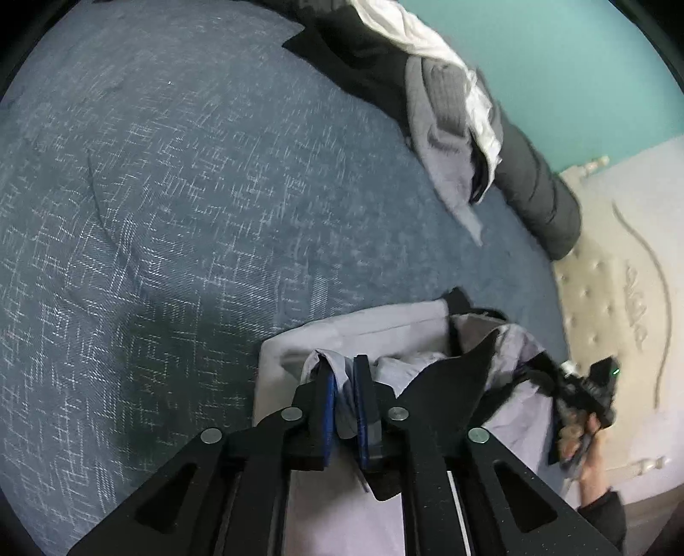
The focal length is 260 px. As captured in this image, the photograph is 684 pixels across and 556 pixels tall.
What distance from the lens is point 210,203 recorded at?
14.7 cm

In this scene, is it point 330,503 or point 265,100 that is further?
point 265,100

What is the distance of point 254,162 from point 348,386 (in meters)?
0.168

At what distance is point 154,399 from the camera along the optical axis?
100 millimetres

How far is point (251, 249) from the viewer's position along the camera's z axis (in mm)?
158

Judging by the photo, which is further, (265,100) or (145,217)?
(265,100)

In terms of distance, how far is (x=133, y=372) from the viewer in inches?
3.84

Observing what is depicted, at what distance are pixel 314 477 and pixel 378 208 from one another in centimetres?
23.4

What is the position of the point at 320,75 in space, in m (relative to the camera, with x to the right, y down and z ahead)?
(-0.029, -0.294, 0.270)

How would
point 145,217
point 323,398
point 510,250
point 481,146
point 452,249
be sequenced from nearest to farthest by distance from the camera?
point 323,398 → point 145,217 → point 452,249 → point 481,146 → point 510,250

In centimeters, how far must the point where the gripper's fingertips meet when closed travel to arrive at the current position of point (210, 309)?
7.6

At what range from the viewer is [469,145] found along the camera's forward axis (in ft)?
1.294

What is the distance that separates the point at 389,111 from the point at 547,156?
1002 millimetres

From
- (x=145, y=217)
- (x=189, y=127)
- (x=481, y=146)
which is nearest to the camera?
(x=145, y=217)

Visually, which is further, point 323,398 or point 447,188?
point 447,188

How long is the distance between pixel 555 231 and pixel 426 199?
75.2 cm

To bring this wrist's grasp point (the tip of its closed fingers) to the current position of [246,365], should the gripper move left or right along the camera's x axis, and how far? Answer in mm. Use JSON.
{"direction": "left", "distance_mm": 52}

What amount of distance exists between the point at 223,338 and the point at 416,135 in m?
0.386

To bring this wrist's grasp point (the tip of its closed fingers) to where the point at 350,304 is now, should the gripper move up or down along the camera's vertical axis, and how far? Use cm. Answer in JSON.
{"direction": "up", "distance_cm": 2.7}

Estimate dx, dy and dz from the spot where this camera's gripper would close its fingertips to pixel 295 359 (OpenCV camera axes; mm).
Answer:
(-24, 0, 9)

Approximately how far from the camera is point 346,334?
0.167 metres

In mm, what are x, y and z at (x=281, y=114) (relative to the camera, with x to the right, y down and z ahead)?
(-57, -170, 207)

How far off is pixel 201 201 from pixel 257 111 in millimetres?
116

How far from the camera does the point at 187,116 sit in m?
0.147

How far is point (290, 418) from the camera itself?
7.3cm

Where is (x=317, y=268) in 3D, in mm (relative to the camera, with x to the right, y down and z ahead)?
(-17, -17, 187)

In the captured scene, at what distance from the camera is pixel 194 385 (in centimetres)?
11.6
